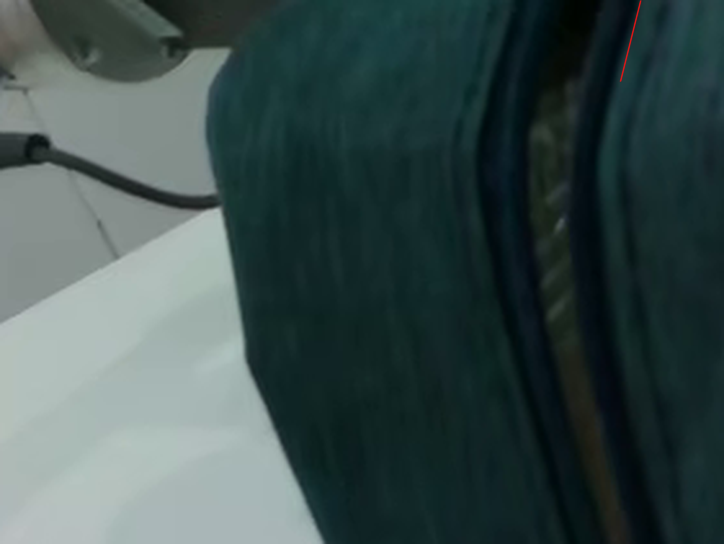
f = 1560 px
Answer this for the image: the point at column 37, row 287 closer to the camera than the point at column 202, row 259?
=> no
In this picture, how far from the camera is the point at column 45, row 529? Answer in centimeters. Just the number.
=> 51.1
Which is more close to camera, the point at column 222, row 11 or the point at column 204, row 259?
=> point at column 222, row 11
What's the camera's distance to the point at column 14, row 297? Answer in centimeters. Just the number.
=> 141.8
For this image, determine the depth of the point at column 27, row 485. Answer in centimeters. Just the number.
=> 54.8
